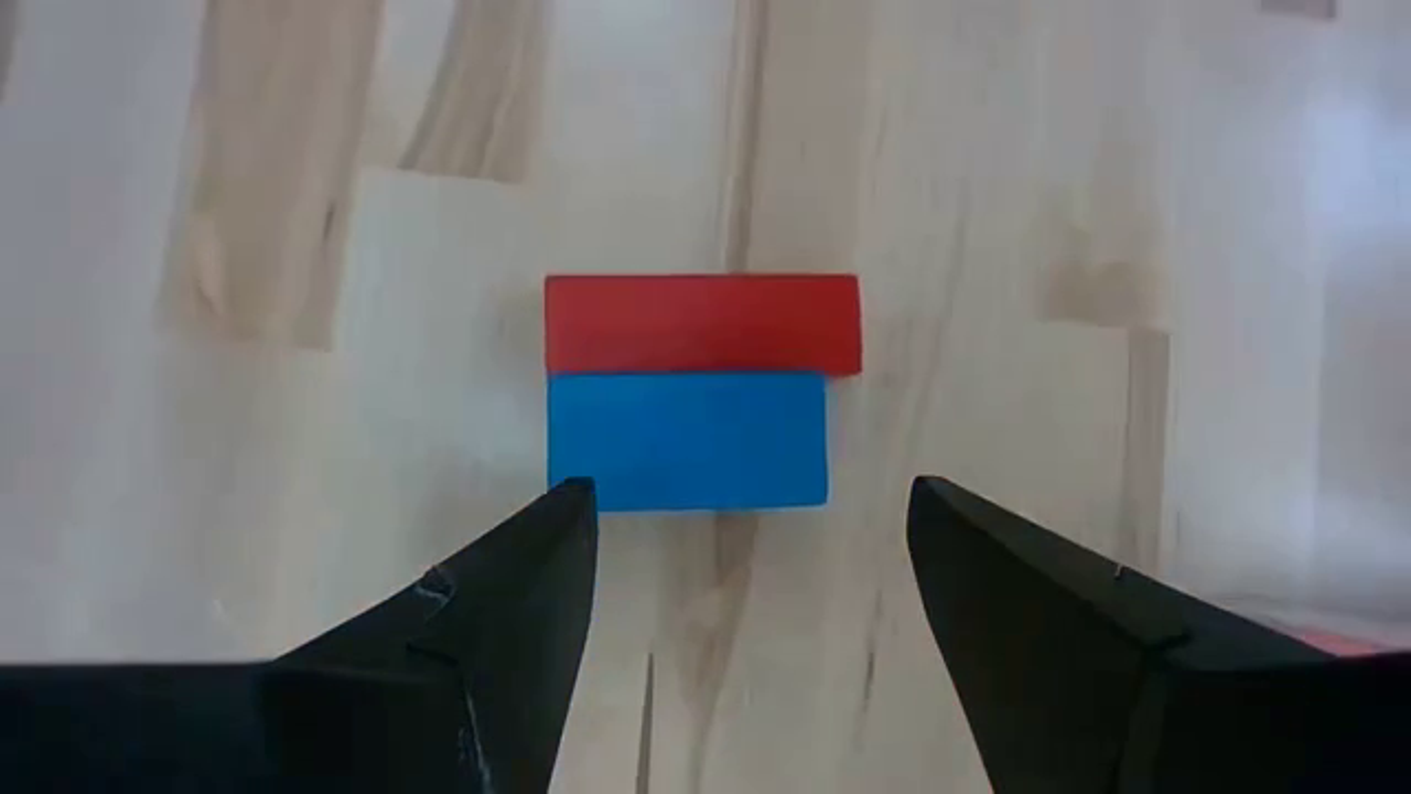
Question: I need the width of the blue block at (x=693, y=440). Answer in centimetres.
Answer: It measures about 2.9 cm.

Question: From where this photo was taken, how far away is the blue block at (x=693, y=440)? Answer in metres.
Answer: It's 0.153 m away.

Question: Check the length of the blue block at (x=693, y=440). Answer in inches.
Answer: 2.3 in or so.

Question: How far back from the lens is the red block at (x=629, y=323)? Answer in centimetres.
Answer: Estimated at 16.6 cm.

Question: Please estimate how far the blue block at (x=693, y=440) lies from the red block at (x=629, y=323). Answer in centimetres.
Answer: Roughly 3.2 cm in a straight line.

